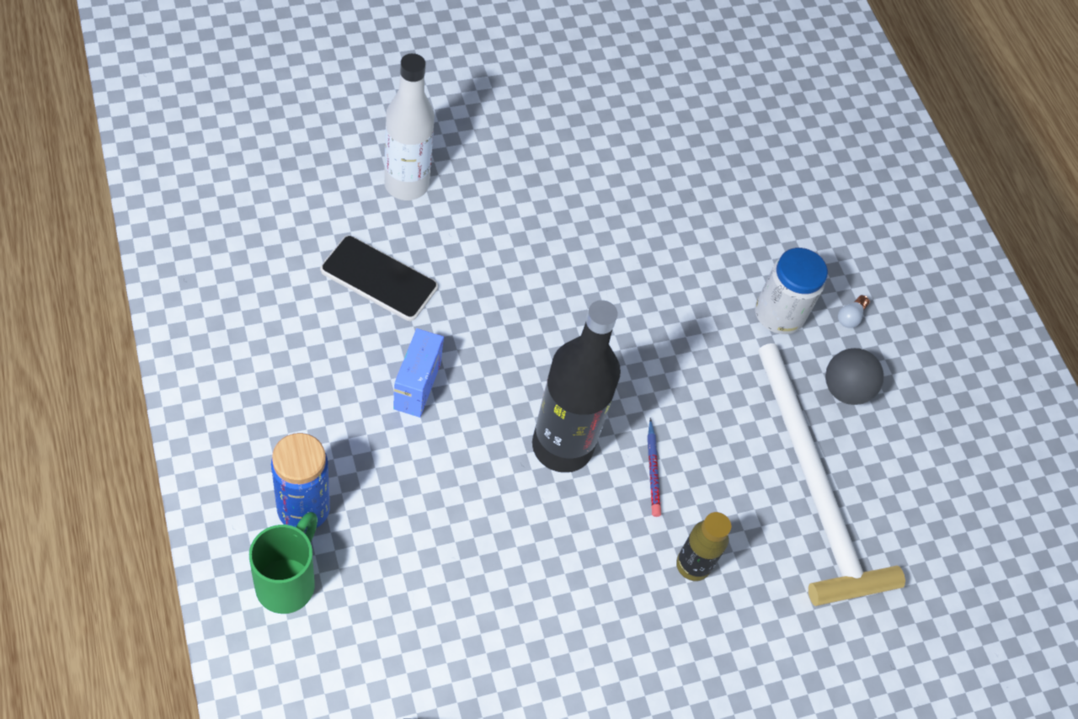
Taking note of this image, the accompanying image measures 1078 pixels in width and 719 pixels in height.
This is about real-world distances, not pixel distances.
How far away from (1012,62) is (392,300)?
2.26 m

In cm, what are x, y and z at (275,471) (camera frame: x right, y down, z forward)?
(-27.7, 11.8, 138.8)

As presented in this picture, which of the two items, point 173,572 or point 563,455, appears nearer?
point 563,455

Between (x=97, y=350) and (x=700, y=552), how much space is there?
1.58 m

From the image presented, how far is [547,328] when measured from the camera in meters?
1.67

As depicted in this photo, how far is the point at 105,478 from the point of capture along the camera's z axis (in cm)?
247.9

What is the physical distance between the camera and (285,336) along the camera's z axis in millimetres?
1621

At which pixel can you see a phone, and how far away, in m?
(379, 278), 1.670 m

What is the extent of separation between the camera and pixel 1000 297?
1.78 m

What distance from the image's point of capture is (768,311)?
1.68 metres

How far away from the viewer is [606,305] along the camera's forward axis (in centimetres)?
133.9

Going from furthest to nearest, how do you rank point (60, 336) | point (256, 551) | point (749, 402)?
point (60, 336), point (749, 402), point (256, 551)

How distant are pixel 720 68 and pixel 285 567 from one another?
97.4 cm

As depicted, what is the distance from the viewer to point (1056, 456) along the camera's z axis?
1667mm

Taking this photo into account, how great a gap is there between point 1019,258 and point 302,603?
2128 millimetres

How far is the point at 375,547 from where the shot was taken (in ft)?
4.91

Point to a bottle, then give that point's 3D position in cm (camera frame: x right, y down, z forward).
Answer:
(578, 394), at (4.2, 3.7, 141.1)

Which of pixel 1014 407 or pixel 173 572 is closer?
pixel 1014 407

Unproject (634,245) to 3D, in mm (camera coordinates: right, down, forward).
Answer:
(127, -152, 1753)
